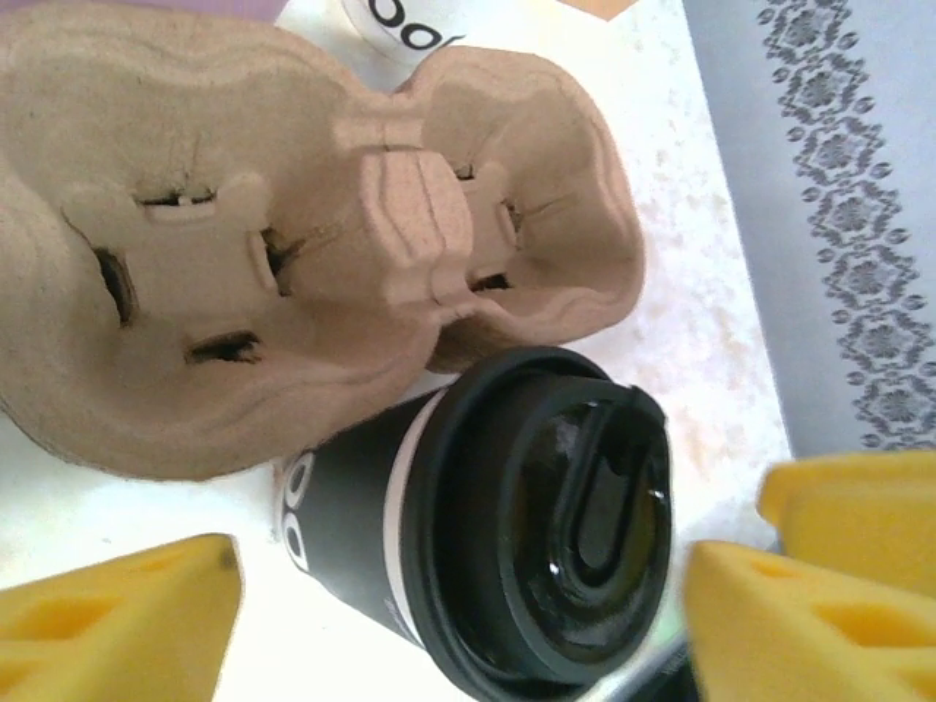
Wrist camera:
Should the takeout coffee at (497, 543) go down or up in the frame in order to reach the brown tray at (294, 220)?
a. down
b. up
b
Taking the takeout coffee at (497, 543) as the fixed target, in which direction, right or left, must the brown tray at (294, 220) travel within the frame?
a. left
b. right
b
does moving the takeout coffee at (497, 543) to the brown tray at (294, 220) mean bringing it closer to the camera or farther from the camera?
a. closer
b. farther
b
